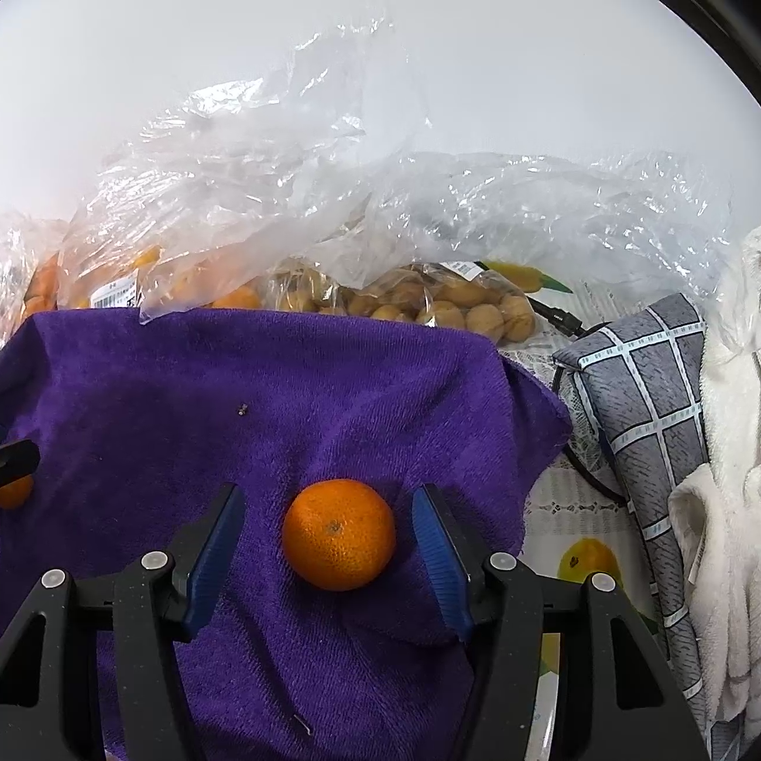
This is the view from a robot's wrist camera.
lens-to-grey checked cloth near column 638, row 381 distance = 12.5cm
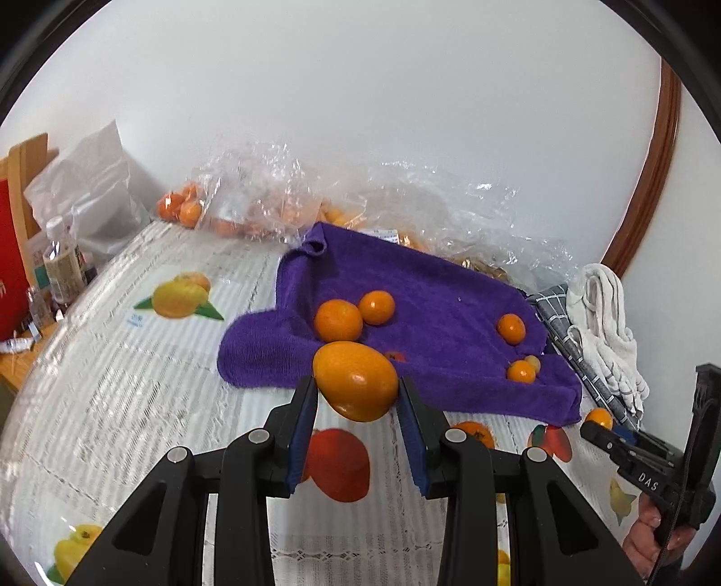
lens-to-egg-shaped orange fruit near column 355, row 381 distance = 10.7cm
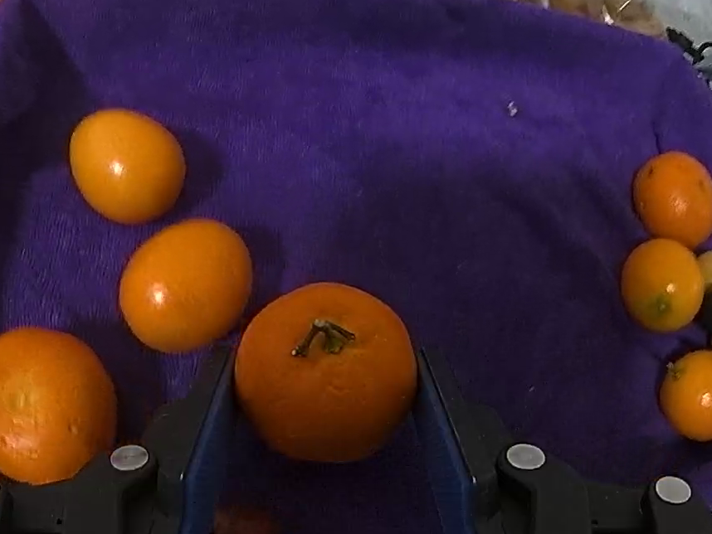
lens-to-stemmed orange near column 324, row 372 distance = 9.8cm
